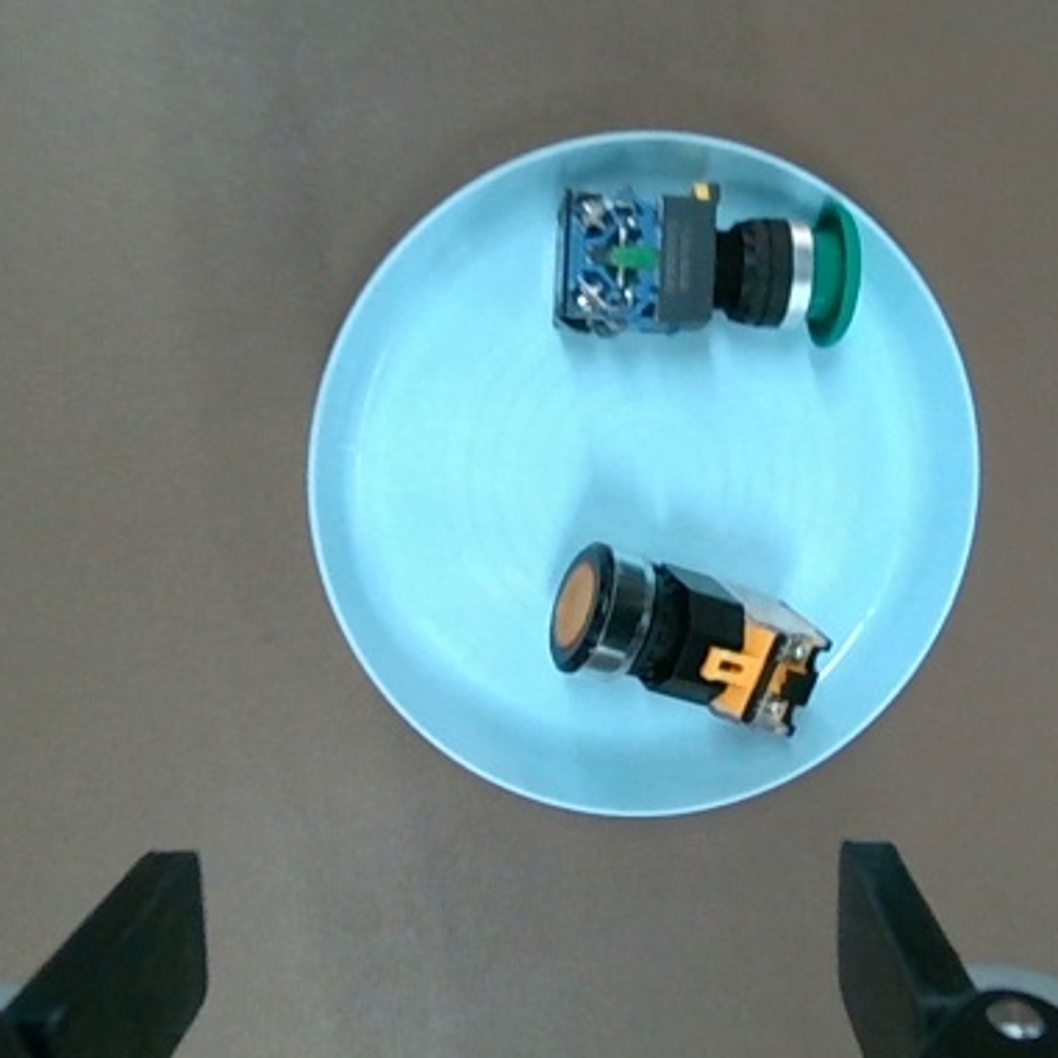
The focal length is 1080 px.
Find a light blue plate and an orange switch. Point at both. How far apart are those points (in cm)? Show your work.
Light blue plate: at (473, 476), depth ~ 29.6 cm
Orange switch: at (687, 642), depth ~ 27.0 cm
Difference in the image plane ~ 7.0 cm
Depth difference = 29.6 - 27.0 = 2.6 cm
Total distance = sqrt(difference in the image plane**2 + depth difference**2) = sqrt(7.0**2 + 2.6**2) = 7.5 cm
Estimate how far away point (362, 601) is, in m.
0.286
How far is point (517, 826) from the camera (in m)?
0.306
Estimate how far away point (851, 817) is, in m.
0.323
